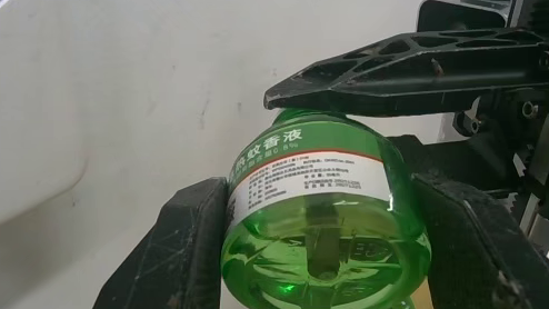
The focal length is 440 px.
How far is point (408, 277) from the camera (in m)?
0.09
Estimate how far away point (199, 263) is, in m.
0.07
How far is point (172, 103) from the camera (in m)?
0.27
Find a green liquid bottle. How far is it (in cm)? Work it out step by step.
Location: (326, 243)
Edges: (228, 208), (423, 228)
Size in the image = sqrt((423 - 228)^2 + (228 - 208)^2) = 196 px
Actual size ≈ 3.7 cm
Depth = focal length * actual size / size in the image = 440 * 3.7 / 196 = 8.3 cm
